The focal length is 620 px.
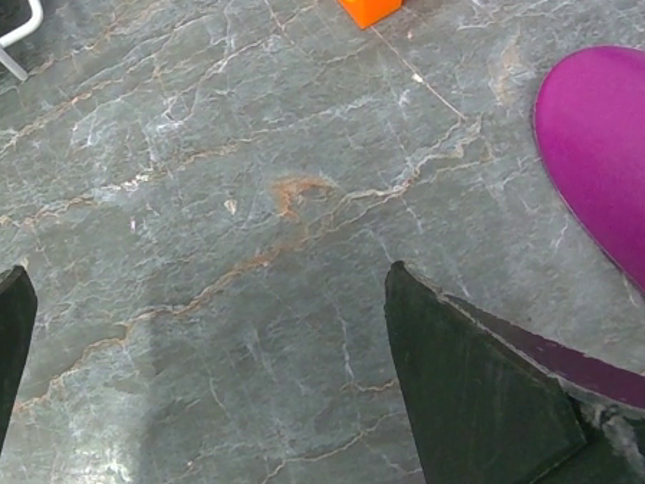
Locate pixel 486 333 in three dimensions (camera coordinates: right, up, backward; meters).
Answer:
(0.025, -0.015, -0.106)

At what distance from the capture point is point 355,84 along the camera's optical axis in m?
0.21

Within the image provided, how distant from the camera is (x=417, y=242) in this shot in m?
0.19

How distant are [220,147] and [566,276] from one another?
0.359 ft

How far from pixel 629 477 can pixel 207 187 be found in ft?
0.50

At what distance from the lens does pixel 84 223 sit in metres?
0.20

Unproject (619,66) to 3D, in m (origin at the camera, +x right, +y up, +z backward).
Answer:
(0.083, 0.050, -0.191)

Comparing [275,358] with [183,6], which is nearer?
[275,358]

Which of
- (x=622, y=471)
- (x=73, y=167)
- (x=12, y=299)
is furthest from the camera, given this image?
(x=73, y=167)

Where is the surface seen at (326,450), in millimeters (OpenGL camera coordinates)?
(0, -57, -175)

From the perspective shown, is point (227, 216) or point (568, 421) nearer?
point (568, 421)

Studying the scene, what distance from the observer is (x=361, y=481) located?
0.17 meters

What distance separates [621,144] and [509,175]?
0.097 ft

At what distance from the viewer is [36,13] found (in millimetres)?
213

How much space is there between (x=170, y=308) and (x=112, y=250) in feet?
0.09

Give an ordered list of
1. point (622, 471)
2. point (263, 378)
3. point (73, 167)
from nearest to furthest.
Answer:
point (622, 471)
point (263, 378)
point (73, 167)

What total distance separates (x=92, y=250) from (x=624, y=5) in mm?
186

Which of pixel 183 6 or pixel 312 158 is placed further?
pixel 183 6

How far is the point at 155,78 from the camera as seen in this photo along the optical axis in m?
0.21

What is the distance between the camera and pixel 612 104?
18.3cm

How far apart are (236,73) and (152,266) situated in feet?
0.24

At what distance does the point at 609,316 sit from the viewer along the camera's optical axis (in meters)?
0.18

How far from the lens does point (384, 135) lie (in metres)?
0.20
